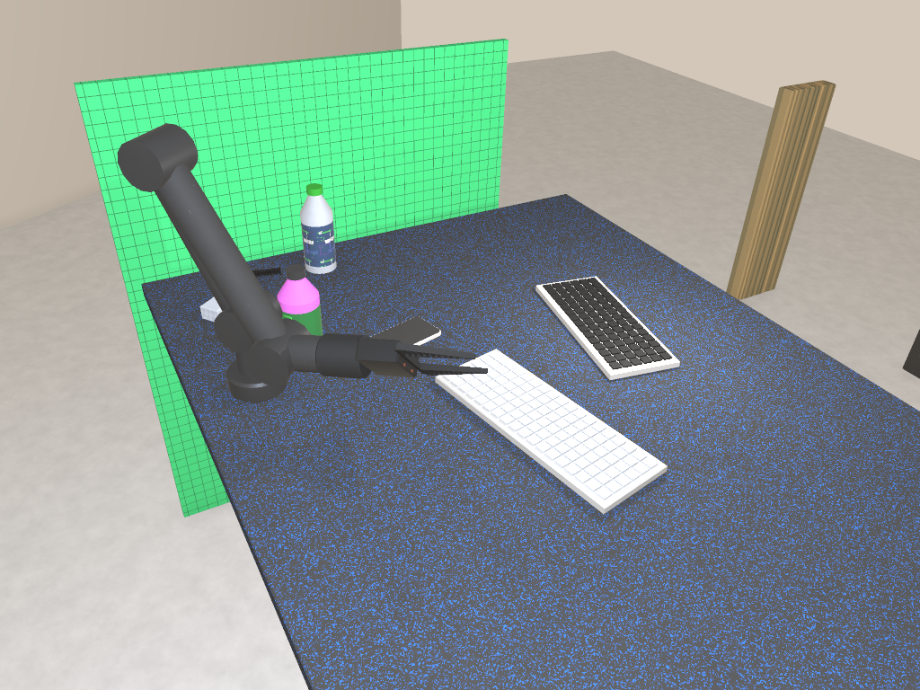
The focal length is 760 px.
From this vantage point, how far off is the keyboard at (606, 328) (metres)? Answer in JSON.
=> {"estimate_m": 1.33}
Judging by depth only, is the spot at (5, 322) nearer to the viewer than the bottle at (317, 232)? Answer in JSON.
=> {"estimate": false}
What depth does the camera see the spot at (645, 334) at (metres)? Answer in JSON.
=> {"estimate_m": 1.32}
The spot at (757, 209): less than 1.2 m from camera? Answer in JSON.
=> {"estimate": false}
